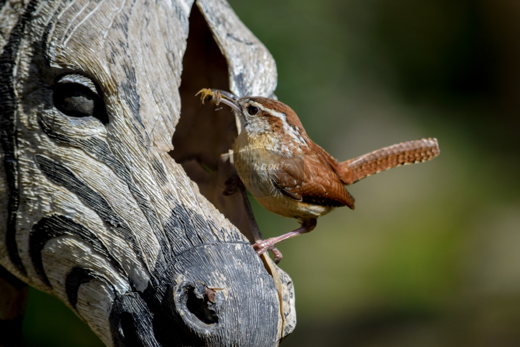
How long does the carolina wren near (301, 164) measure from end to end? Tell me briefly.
It's about 0.135 m long.

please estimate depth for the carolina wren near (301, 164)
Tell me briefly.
0.373 m, roughly.

